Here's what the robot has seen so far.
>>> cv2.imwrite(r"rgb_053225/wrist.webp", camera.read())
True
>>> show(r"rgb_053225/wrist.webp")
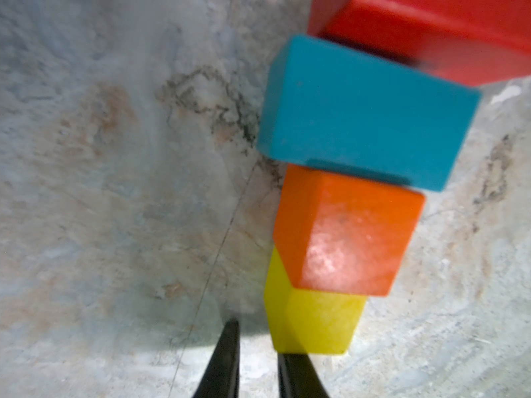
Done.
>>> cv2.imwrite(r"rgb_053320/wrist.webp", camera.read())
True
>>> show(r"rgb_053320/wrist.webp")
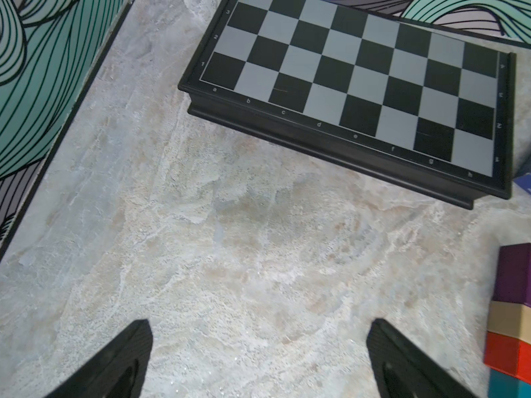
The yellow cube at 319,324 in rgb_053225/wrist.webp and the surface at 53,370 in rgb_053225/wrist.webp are 4 in apart.
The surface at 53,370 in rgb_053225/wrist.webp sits 3 in from the camera.
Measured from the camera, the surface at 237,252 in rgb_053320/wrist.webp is 9 in away.
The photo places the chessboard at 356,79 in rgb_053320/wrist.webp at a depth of 10 in.
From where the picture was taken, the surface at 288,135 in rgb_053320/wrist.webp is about 10 in away.
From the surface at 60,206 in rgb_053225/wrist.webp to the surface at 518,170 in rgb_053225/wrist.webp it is 7 in.
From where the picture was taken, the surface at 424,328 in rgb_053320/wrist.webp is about 9 in away.
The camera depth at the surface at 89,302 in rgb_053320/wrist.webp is 9 in.
